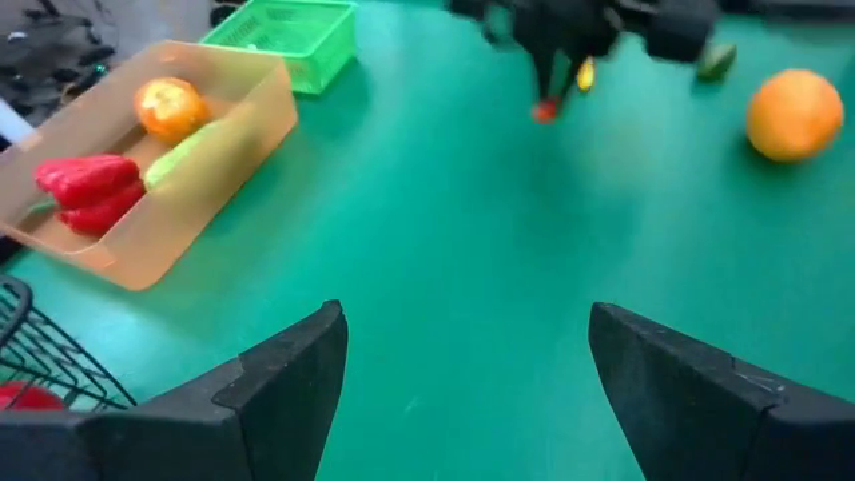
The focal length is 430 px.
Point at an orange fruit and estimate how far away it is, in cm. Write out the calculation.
Position in the image: (796, 106)
Opposite edges: (762, 85), (825, 147)
Span in the image = √((825 − 762)² + (147 − 85)²) = 88 px
True span ≈ 6.5 cm
Distance = focal length × true span ÷ span in the image = 430 × 6.5 ÷ 88 = 31.8 cm
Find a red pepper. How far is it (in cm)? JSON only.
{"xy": [94, 185], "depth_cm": 36.4}
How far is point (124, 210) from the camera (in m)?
0.39
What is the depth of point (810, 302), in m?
0.28
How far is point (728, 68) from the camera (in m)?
0.42
